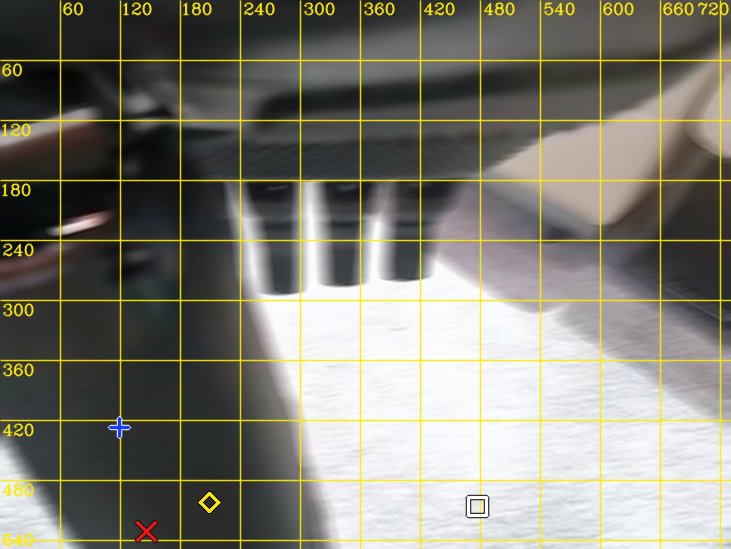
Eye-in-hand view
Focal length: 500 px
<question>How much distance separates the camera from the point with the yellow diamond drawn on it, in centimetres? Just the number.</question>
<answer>7.2</answer>
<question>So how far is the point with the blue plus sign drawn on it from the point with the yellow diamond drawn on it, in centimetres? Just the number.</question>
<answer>2.0</answer>
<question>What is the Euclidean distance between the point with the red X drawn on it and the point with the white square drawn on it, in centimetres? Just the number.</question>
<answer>46.8</answer>
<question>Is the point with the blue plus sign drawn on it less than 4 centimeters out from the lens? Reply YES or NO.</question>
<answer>NO</answer>
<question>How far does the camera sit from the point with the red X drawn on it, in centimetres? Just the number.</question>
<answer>6.9</answer>
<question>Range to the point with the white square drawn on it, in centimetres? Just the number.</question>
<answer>47.9</answer>
